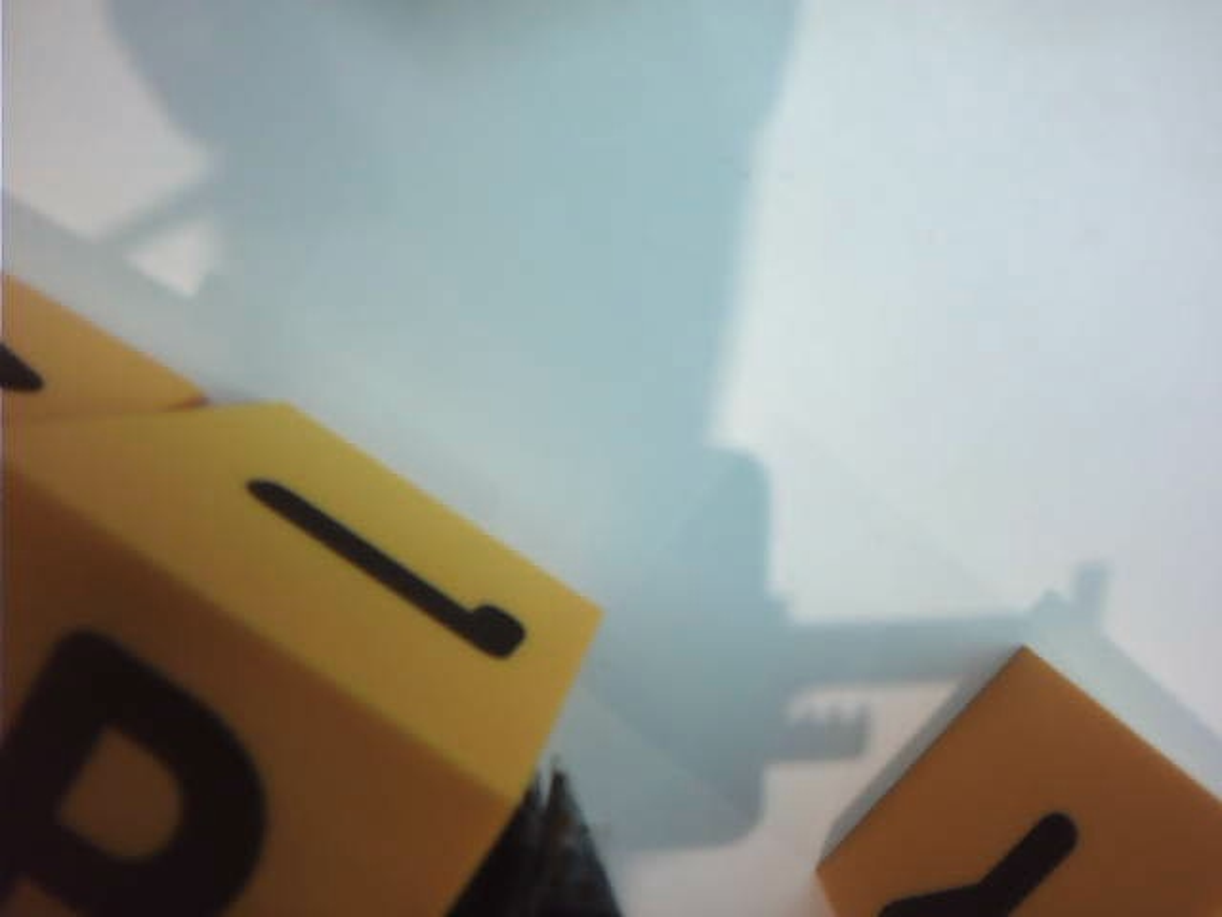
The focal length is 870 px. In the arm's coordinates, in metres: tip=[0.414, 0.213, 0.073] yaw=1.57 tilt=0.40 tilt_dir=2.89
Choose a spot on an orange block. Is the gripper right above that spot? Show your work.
Orange block: at (1037, 810)
Where the gripper would land: (541, 660)
Error right in the image ≈ 0.066 m
Error up in the image ≈ -0.013 m
Image right, in the arm's axes = (cos(yaw), sin(yaw)) = (cos(1.57), sin(1.57)) = (0.001, 1.000)
Image up, in the arm's axes = (-sin(yaw), cos(yaw)) = (-1.000, 0.001)
Move = error right · image right + error up · image up = 0.066 · (0.001, 1.000) + (-0.013) · (-1.000, 0.001) = (0.013, 0.066) m
New position = tip + move = (0.414, 0.213) + (0.013, 0.066) = (0.427, 0.279) m
Length of the move = √(0.013² + 0.066²) = 0.067 m
Lined up (within 0.02 m)? 0.067 ≥ 0.02, so no
